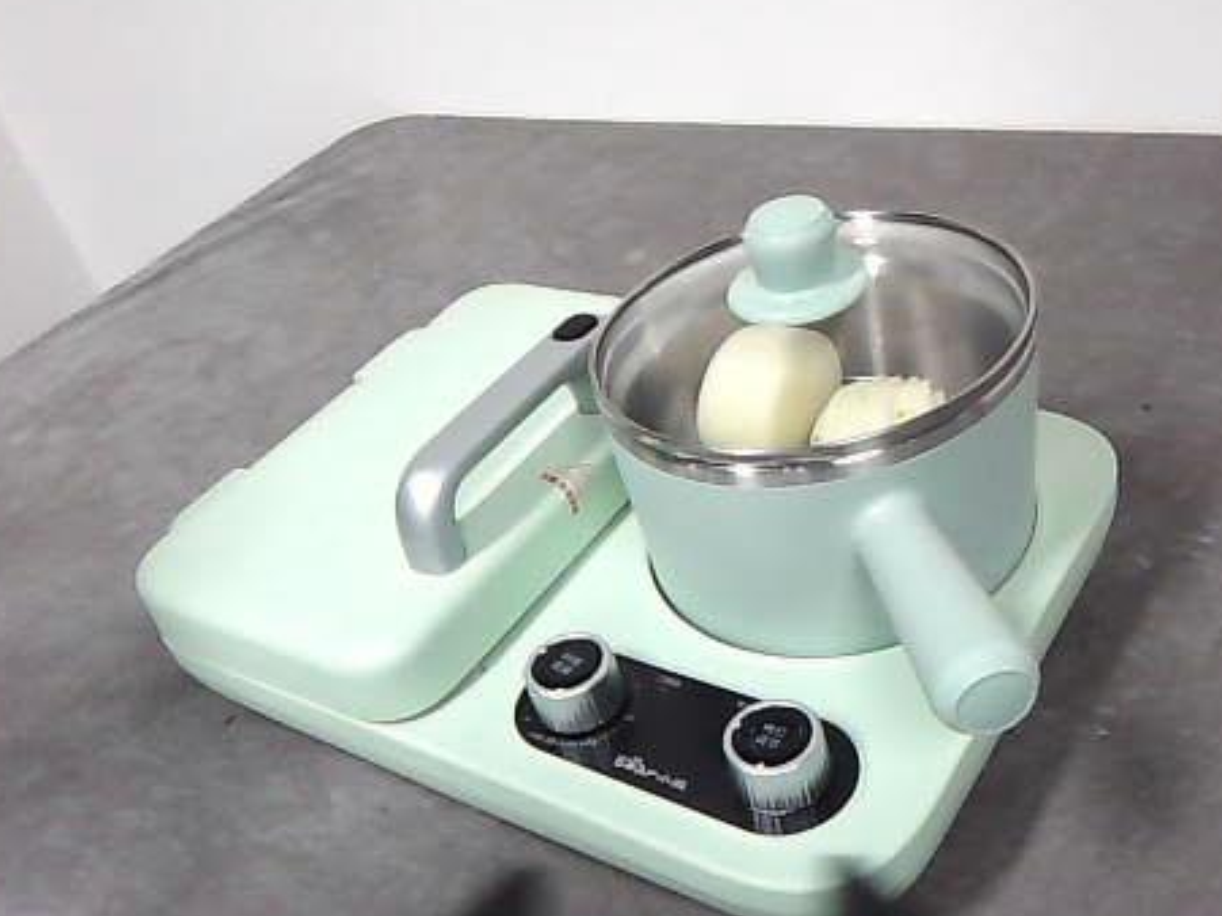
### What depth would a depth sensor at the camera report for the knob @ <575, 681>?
42.8 cm, roughly.

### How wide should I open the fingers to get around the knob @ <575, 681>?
That'd be about 3.2 cm.

